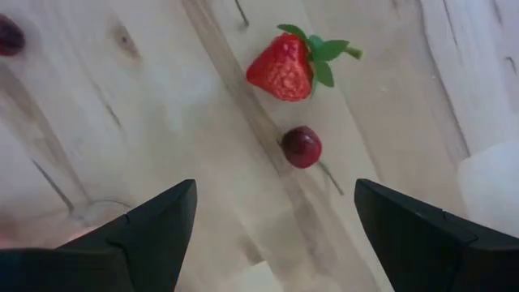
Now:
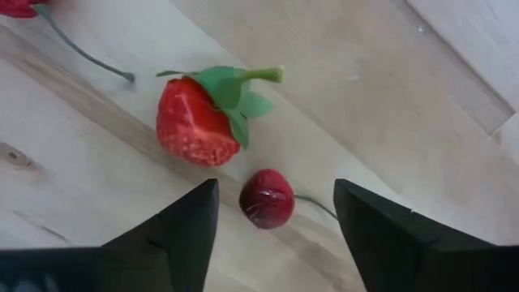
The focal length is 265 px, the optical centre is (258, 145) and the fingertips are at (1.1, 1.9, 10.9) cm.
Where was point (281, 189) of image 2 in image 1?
[316, 140]
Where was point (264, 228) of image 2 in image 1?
[293, 164]
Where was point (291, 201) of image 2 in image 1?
[320, 151]
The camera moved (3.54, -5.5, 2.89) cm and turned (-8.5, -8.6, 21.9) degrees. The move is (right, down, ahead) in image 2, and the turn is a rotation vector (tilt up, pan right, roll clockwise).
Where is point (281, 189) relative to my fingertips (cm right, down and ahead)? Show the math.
In image 1: (316, 140)
Lens distortion: small
Without the rotation = (316, 140) rotated by (8.5, 8.6, -21.9) degrees = (346, 69)
Disparity in y = 69 − 189 = -120 px
Pixels from centre = 69 − 145 = -76 px
Depth = (focal length × move down − pixels from centre × move ahead) / disparity = (265 × (-5.5) − (-76) × 2.89) / (-120) = (-1457.5 − (-219.64)) / (-120) = -1237.86 / (-120) = 10.3 cm
Right of the camera = (x − centre x) × depth / focal length = (281 − 258) × 10.3 / 265 = 0.9 cm
Down from the camera = (y − centre y) × depth / focal length = (189 − 145) × 10.3 / 265 = 1.7 cm
Offset = (right, down, depth) − fingertips = (0.9, 1.7, 10.3) − (1.1, 1.9, 10.9) = (-0.2, -0.2, -0.6) cm
Between the fingers? yes
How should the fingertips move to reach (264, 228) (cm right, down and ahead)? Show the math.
In image 1: (293, 164)
Lens distortion: small
Without the rotation = (293, 164) rotated by (8.5, 8.6, -21.9) degrees = (331, 103)
Disparity in y = 103 − 228 = -125 px
Pixels from centre = 103 − 145 = -42 px
Depth = (focal length × move down − pixels from centre × move ahead) / disparity = (265 × (-5.5) − (-42) × 2.89) / (-125) = (-1457.5 − (-121.38)) / (-125) = -1336.12 / (-125) = 10.7 cm
Right of the camera = (x − centre x) × depth / focal length = (264 − 258) × 10.7 / 265 = 0.2 cm
Down from the camera = (y − centre y) × depth / focal length = (228 − 145) × 10.7 / 265 = 3.4 cm
Offset = (right, down, depth) − fingertips = (0.2, 3.4, 10.7) − (1.1, 1.9, 10.9) = (-0.9, 1.5, -0.2) cm
Between the fingers? maybe
